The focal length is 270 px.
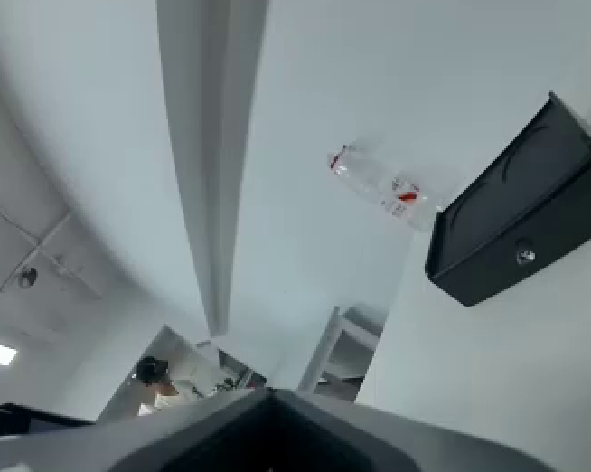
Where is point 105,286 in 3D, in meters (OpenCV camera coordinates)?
(-2.102, 0.535, 2.590)

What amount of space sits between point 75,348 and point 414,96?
11.565 feet

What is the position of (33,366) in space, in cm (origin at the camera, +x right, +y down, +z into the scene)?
(-282.2, 136.1, 199.7)

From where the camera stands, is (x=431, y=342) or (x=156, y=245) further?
(x=156, y=245)

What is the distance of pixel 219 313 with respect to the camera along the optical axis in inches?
85.39

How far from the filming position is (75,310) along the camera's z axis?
2.321 metres

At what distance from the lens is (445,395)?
28.0 centimetres

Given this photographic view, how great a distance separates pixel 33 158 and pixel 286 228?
1.762 meters

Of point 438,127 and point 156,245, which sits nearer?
point 438,127

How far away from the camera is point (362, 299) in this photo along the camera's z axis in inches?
43.26

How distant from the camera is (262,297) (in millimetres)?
1549

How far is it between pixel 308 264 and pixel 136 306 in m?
2.590

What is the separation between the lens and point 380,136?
2.013 feet

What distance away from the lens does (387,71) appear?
0.504 metres

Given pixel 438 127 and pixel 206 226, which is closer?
pixel 438 127

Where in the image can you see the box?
[532,205]

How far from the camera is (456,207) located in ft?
1.273

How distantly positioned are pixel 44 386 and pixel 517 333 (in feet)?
12.245
